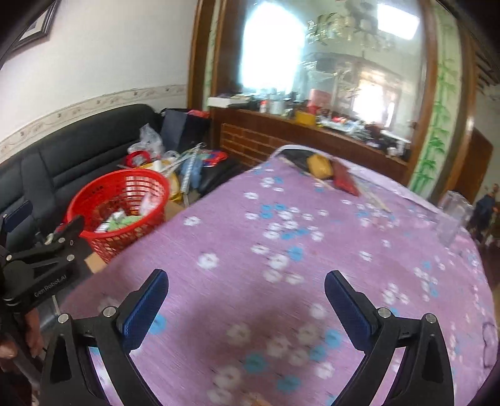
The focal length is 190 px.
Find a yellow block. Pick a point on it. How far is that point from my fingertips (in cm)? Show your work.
Where the fingertips would meet: pixel (248, 268), depth ≈ 12.9 cm
Yellow block: pixel (319, 167), depth ≈ 47.6 cm
Forward = object depth - fingertip depth = 47.6 - 12.9 = 34.7 cm
Right of the fingertips ≈ 19.3 cm
Down from the fingertips ≈ -16.6 cm
Distance = √(forward² + right² + down²) = √(34.7² + 19.3² + (-16.6)²) = 43.0 cm
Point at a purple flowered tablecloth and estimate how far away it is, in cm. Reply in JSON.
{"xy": [312, 250], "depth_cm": 28.1}
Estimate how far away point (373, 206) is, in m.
0.425
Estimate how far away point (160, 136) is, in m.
1.048
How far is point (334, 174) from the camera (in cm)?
48.4
